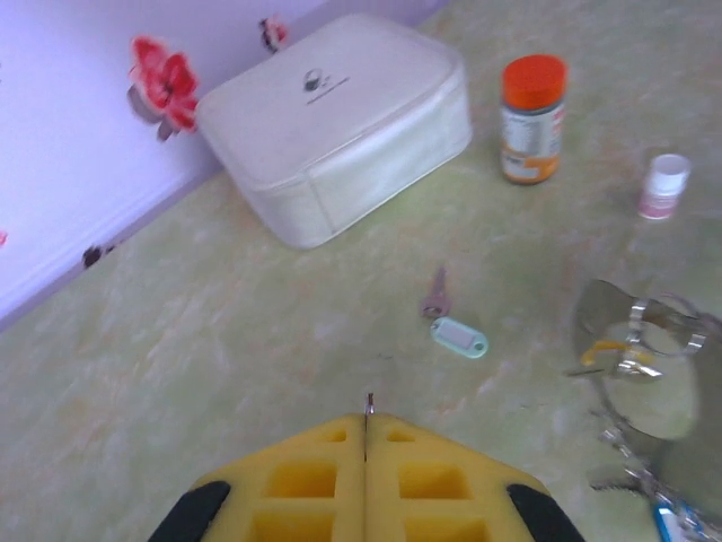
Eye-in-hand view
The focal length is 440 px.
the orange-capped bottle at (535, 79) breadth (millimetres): 50
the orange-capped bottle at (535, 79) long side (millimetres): 115
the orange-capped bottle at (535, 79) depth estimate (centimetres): 36.5
